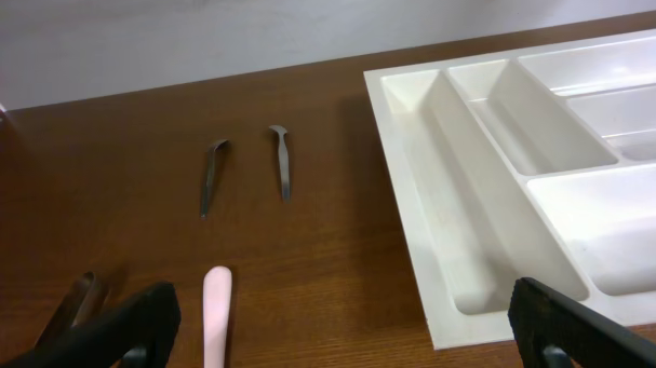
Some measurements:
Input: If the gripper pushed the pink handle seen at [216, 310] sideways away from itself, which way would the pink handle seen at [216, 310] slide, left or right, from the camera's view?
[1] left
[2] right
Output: 1
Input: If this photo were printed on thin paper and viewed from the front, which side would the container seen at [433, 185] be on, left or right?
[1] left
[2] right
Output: 2
